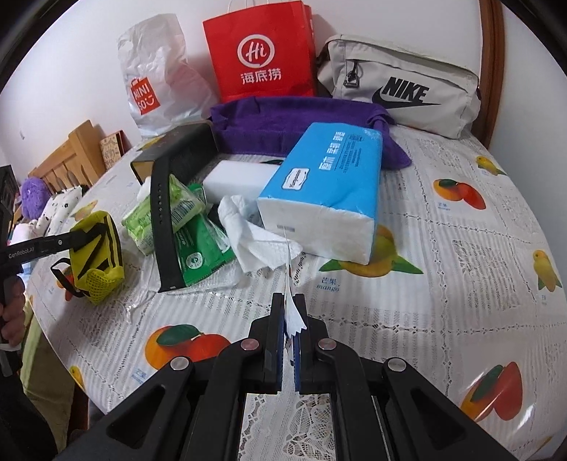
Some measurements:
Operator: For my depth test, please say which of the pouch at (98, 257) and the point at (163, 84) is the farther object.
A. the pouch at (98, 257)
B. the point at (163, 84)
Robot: B.
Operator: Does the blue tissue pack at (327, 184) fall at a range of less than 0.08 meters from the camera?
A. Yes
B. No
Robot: B.
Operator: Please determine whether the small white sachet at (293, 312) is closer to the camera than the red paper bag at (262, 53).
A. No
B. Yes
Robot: B.
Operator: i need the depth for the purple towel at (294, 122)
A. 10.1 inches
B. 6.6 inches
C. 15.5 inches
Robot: C.
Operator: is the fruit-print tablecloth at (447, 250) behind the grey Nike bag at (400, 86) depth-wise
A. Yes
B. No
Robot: B.
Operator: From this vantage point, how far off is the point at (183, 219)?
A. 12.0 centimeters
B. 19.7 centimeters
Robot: B.
